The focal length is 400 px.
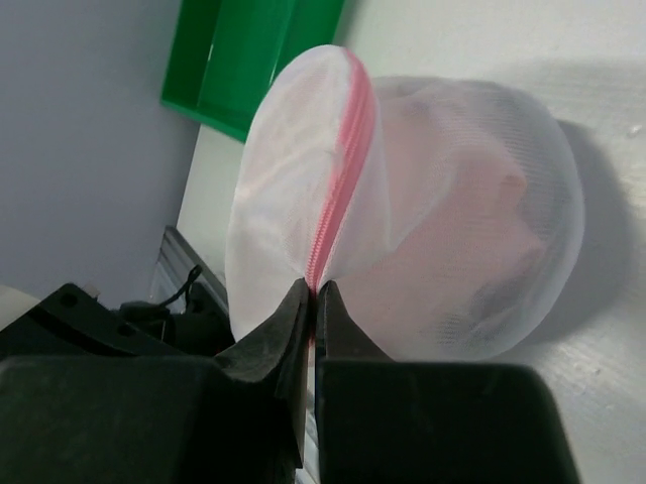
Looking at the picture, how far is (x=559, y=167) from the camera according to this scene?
205 mm

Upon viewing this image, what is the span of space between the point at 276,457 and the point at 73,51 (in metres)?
0.693

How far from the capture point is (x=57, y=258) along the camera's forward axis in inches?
25.67

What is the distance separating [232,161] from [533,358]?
452 millimetres

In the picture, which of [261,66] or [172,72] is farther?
[172,72]

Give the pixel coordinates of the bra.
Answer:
(459, 227)

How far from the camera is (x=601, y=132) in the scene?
21.3 centimetres

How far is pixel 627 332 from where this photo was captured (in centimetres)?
19.5

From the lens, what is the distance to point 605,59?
0.215 m

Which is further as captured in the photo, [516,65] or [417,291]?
[516,65]

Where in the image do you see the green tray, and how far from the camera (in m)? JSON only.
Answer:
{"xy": [252, 50], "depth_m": 0.540}

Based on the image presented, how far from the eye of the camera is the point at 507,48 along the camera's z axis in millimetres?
259

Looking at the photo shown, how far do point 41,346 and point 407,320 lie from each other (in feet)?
0.552

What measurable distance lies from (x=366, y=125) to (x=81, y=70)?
62.1cm

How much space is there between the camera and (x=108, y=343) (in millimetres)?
195

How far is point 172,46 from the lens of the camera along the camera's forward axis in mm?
623

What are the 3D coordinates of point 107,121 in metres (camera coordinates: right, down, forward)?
(-0.355, -0.188, 0.623)

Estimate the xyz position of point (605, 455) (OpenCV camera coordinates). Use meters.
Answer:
(0.138, 0.108, 0.197)

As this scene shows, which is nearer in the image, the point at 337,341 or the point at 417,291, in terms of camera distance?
the point at 337,341
